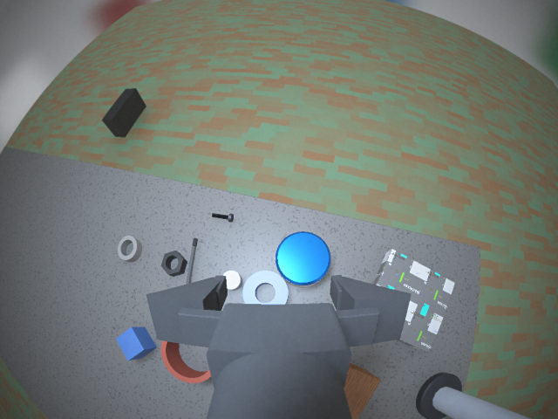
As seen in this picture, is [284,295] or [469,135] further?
[469,135]

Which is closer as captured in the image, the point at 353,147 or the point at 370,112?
the point at 353,147

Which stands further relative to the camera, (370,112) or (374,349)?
(370,112)

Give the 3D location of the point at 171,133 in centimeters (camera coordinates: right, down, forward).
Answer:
(-76.3, -54.1, 156.6)

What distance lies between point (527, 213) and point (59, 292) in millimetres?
2519

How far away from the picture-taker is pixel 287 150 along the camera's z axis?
4.717 feet

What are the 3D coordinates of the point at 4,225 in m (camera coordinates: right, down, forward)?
(-0.953, 0.056, 0.461)

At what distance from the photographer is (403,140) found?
144.1cm

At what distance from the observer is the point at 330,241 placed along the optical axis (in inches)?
15.97

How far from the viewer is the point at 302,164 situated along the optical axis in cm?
139.1

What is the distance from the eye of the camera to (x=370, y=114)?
1.543 meters

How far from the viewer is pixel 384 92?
164.7cm

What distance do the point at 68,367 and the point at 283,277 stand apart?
0.522 metres

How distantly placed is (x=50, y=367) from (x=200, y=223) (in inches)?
20.92

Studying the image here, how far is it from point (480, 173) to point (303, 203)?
52.36 inches

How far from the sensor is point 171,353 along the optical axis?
1.020ft

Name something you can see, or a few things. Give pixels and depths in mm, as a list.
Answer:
- can (302, 258): 361 mm
- nut (169, 260): 395 mm
- cylinder (233, 280): 366 mm
- bolt (224, 216): 422 mm
- pencil (192, 260): 395 mm
- box (423, 297): 330 mm

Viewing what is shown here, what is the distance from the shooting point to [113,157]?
60.02 inches
